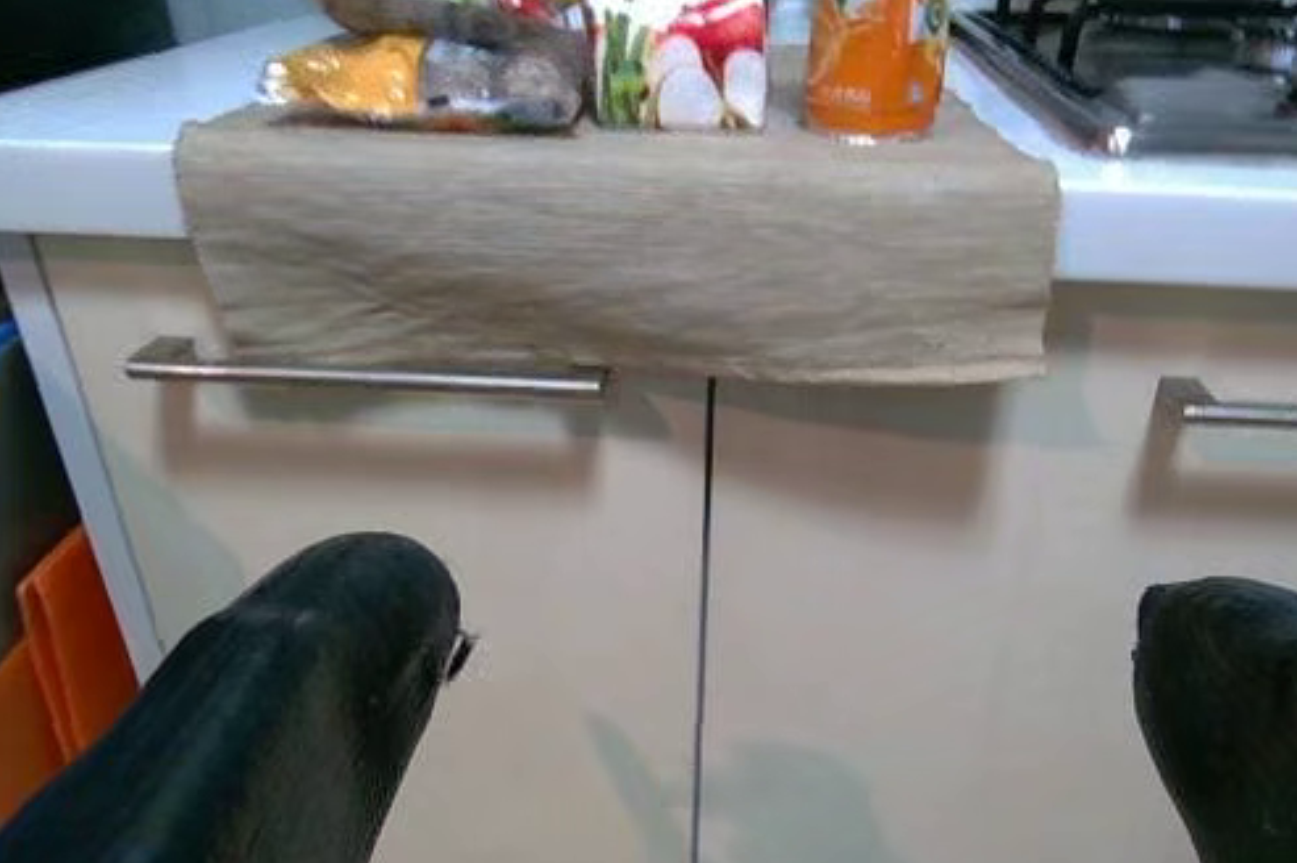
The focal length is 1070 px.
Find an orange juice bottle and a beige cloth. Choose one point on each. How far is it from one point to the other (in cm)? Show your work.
Orange juice bottle: pixel (882, 1), depth ≈ 42.3 cm
Beige cloth: pixel (627, 238), depth ≈ 42.1 cm
Difference in the image plane ≈ 13.9 cm
Depth difference = 42.3 - 42.1 = 0.2 cm
Total distance = √(difference in the image plane² + depth difference²) = √(13.9² + 0.2²) = 13.9 cm
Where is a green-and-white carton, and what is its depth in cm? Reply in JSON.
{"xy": [677, 1], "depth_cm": 45.2}
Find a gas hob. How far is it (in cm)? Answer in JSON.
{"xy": [1256, 53], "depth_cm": 56.7}
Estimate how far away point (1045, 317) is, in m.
0.445
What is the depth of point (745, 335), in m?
0.430
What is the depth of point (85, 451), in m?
0.500
